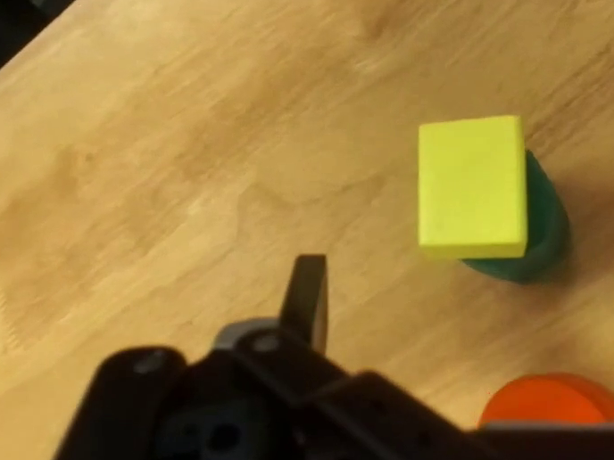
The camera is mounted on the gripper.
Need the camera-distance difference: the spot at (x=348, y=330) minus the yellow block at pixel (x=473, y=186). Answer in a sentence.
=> The camera's distance to the spot at (x=348, y=330) is greater than its distance to the yellow block at pixel (x=473, y=186) by 3.1 inches.
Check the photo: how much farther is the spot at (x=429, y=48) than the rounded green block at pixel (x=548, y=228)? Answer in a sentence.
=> The depth of the spot at (x=429, y=48) minus the depth of the rounded green block at pixel (x=548, y=228) comes out to 2.6 inches.
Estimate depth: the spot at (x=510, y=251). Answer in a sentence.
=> Relative to the camera, the spot at (x=510, y=251) sits at a depth of 6.5 inches.
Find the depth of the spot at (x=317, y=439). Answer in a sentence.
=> Looking through the camera, the spot at (x=317, y=439) is about 3.7 inches away.
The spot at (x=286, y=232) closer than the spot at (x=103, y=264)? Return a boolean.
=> True
